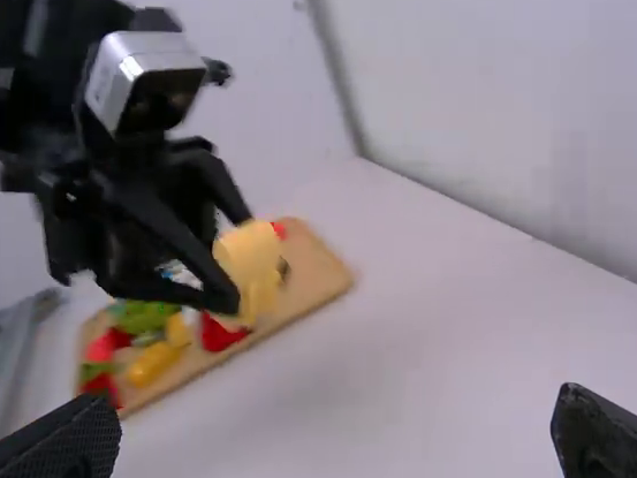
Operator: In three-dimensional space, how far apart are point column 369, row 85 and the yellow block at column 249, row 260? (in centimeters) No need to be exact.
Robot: 67
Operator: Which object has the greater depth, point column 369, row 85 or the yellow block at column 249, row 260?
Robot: point column 369, row 85
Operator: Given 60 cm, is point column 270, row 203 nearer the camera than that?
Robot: no
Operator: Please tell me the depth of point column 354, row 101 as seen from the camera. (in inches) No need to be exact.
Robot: 36
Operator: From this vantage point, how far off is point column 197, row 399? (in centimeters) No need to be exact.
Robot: 51
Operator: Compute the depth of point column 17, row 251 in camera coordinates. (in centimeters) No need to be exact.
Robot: 80
